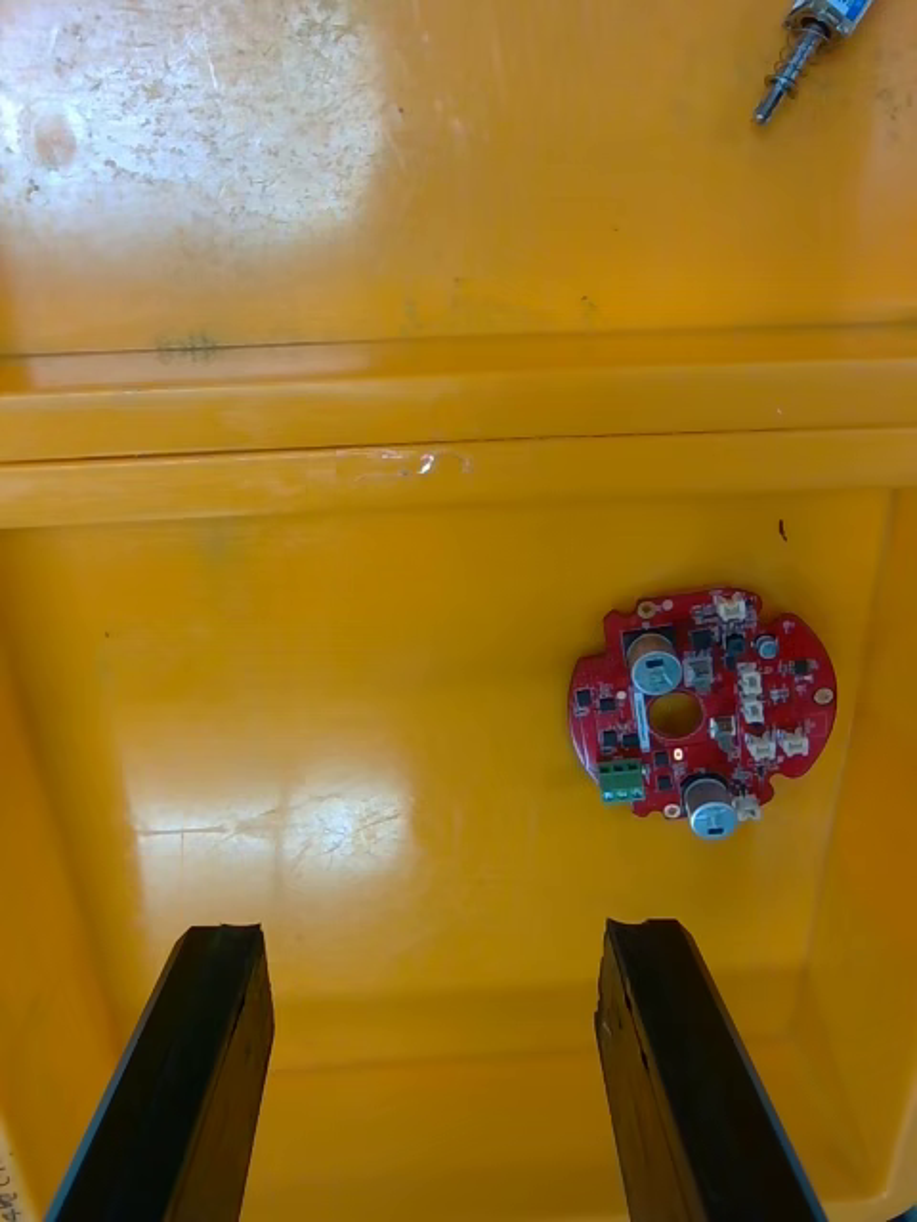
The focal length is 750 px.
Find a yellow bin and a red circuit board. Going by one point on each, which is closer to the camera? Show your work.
Yellow bin: at (323, 430), depth ≈ 16.9 cm
Red circuit board: at (778, 694), depth ≈ 25.6 cm
Depths: 16.9 < 25.6
Answer: yellow bin
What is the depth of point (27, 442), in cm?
16.8
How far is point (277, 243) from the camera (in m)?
0.214
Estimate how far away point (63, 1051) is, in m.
0.285
